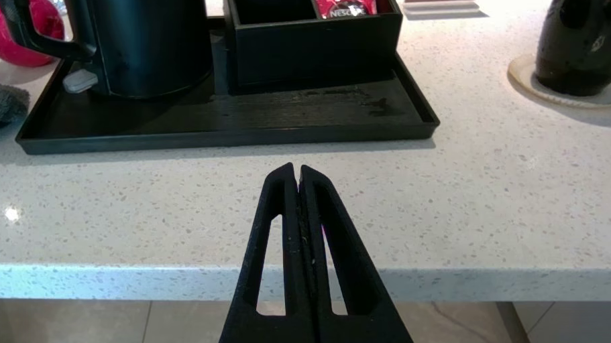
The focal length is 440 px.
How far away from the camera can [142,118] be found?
0.393 m

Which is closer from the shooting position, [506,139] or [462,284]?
[462,284]

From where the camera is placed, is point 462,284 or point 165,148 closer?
point 462,284

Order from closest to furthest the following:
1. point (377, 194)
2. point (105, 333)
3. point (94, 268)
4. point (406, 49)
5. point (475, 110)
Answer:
point (94, 268), point (377, 194), point (475, 110), point (406, 49), point (105, 333)

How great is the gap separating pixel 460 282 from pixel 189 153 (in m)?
0.229

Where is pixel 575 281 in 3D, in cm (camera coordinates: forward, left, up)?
(30.4, -17.9, -7.4)

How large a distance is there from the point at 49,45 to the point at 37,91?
0.098 meters

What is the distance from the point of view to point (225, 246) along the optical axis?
0.292 meters

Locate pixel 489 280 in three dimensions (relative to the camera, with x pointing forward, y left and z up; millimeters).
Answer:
(299, -122, -73)

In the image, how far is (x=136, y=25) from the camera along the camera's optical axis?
1.216 feet

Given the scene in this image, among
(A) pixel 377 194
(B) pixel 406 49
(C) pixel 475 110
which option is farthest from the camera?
(B) pixel 406 49

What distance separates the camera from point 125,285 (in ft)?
0.937

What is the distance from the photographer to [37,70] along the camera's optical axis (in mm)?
459

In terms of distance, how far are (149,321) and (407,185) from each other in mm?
1052

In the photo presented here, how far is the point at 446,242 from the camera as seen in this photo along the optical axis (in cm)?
30.8

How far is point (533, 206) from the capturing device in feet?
1.125

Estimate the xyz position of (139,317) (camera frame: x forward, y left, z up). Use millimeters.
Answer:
(1179, 470, -414)

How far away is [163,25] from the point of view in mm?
382

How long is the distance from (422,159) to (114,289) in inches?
10.35

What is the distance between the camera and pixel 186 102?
41.6 cm

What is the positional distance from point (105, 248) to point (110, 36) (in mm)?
195

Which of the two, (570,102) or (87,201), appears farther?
(570,102)

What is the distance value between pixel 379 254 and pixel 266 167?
117 millimetres
